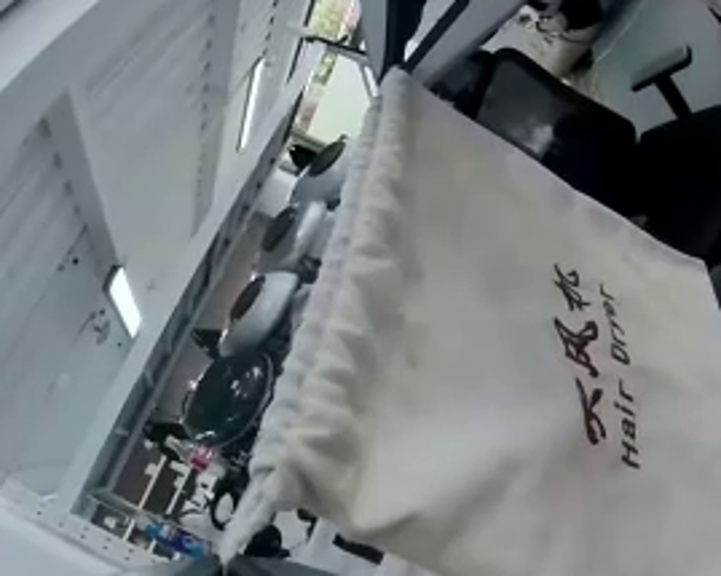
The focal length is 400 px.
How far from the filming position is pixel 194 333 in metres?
1.53

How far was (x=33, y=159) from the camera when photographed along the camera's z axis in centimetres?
148.2

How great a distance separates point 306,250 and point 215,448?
0.69 m

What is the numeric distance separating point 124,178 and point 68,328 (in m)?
1.19

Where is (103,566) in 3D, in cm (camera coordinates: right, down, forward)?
(-52.4, 60.9, 62.4)

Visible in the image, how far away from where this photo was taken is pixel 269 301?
1.18m

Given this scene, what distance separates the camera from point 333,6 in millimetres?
4490

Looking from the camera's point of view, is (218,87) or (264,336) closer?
(264,336)

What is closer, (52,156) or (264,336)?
(264,336)

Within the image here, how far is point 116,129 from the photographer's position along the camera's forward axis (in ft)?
7.12

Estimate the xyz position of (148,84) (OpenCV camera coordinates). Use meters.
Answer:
(-1.280, -1.406, 2.335)

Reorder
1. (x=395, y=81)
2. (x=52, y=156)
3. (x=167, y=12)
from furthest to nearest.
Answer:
(x=167, y=12) > (x=52, y=156) > (x=395, y=81)

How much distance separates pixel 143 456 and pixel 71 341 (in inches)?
119.46

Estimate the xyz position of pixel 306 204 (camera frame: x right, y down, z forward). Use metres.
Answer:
(-0.175, -0.288, 1.410)

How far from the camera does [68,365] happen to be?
8.471 ft

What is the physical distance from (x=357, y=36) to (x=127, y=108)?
11.416 ft

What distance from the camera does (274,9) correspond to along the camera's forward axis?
14.700ft

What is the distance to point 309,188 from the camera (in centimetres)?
152.4

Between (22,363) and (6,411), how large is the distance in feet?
1.25

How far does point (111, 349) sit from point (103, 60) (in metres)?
2.22

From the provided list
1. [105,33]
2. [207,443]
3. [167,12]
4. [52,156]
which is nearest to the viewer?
[207,443]

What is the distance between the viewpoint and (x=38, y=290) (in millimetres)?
1899
